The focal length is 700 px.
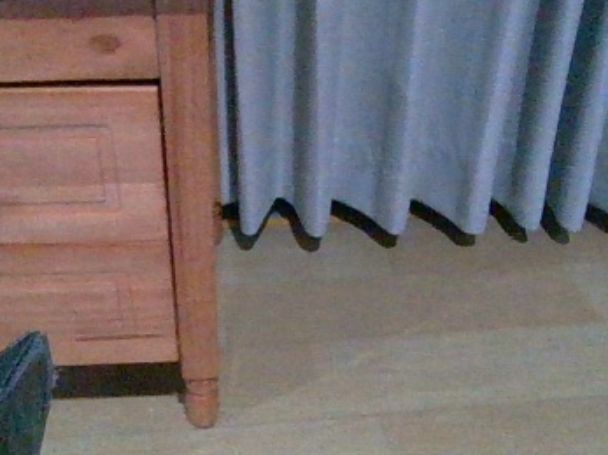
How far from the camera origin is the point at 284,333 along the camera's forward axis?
94.4 centimetres

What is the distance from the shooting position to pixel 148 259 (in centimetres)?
63.8

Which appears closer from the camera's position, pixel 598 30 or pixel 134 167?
pixel 134 167

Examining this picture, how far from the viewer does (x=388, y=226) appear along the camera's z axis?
1.010m

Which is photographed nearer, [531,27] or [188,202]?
[188,202]

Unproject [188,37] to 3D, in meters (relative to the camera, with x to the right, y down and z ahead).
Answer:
(-0.089, -0.147, 0.529)

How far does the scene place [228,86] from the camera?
3.006ft

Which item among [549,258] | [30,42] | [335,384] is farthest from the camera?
[549,258]

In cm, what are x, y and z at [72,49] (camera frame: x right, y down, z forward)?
(-17.9, -13.8, 52.7)

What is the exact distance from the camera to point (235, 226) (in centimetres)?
117.0

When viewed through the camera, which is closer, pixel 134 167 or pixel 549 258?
pixel 134 167

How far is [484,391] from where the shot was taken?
86.6cm

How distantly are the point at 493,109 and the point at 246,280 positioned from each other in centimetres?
42.4

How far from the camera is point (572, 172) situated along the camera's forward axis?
1.020 m

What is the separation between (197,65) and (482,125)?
0.503 metres

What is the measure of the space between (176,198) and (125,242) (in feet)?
0.212

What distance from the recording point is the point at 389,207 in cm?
99.0

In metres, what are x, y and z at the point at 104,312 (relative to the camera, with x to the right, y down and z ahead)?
(-0.190, 0.081, 0.659)

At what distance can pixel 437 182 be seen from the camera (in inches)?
39.90

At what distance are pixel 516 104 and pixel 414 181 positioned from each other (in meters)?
0.176

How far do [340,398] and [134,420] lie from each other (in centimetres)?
24.3

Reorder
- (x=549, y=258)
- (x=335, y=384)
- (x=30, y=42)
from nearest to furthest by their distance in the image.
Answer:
(x=30, y=42) → (x=335, y=384) → (x=549, y=258)

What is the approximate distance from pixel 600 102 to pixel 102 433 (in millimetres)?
765
